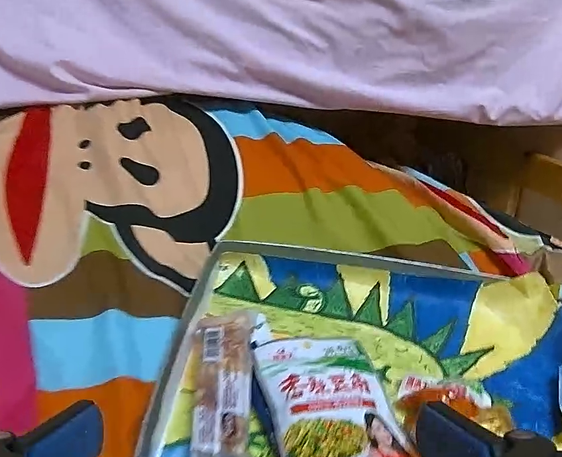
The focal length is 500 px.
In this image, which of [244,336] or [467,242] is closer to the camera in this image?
[244,336]

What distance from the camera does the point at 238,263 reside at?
50.2 cm

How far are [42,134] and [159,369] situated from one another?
0.34 metres

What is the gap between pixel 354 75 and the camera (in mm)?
627

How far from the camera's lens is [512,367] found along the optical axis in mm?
417

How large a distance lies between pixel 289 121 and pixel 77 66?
28.9 centimetres

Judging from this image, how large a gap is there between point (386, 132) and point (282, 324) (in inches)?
20.61

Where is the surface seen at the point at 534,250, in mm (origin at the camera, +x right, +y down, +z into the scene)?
(309, 19, 544)

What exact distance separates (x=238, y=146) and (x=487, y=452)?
51.6 cm

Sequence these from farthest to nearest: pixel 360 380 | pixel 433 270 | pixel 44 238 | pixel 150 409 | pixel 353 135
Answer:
1. pixel 353 135
2. pixel 433 270
3. pixel 44 238
4. pixel 360 380
5. pixel 150 409

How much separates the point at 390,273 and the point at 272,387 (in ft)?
0.65

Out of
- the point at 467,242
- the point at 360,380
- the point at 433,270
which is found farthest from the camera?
the point at 467,242

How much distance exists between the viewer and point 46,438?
99mm

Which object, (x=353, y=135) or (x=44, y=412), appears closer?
(x=44, y=412)

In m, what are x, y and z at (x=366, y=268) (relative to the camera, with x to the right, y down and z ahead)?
(0.087, 0.040, 0.497)

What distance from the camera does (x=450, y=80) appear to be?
636mm

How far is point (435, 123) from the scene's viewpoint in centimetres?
91.7

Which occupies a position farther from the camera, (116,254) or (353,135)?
(353,135)

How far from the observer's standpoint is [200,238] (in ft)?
1.64

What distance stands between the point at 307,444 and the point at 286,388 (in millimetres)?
54

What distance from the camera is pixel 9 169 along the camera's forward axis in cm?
47.8

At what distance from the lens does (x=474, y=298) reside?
485 millimetres

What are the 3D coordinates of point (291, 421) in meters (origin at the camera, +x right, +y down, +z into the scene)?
(0.008, 0.133, 0.322)
